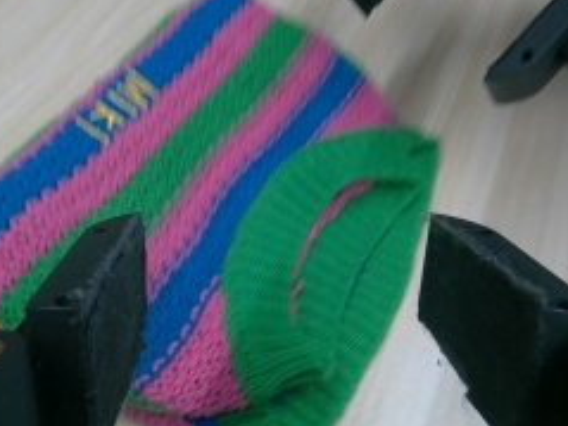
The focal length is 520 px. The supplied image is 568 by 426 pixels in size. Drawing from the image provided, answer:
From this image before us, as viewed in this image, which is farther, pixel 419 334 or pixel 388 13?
pixel 388 13

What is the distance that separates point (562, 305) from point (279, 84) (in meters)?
0.15

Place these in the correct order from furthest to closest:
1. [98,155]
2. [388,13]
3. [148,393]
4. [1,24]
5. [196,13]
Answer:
[388,13] > [1,24] > [196,13] > [98,155] > [148,393]

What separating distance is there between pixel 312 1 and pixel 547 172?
14.2cm

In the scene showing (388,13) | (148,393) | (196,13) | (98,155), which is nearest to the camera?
(148,393)

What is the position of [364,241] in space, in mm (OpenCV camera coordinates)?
(29, 10, 189)

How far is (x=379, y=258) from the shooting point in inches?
7.47

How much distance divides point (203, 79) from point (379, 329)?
11.1 cm

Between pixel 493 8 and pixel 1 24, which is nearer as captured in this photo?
pixel 1 24

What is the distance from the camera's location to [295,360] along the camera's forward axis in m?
0.15

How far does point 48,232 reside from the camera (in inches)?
5.81

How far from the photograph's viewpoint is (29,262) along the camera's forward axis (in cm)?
14.2

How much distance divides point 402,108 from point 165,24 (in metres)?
0.11

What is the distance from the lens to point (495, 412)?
83mm

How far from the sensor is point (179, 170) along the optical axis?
17.7 centimetres

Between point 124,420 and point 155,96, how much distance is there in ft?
0.36

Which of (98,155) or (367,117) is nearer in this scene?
(98,155)

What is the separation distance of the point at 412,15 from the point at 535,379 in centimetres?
24.5

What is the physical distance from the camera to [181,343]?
0.14 m

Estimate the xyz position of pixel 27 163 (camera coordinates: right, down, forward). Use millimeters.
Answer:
(-82, -16, 157)

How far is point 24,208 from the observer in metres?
0.15

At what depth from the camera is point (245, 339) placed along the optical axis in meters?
0.15

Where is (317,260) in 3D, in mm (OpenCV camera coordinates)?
(11, 16, 179)
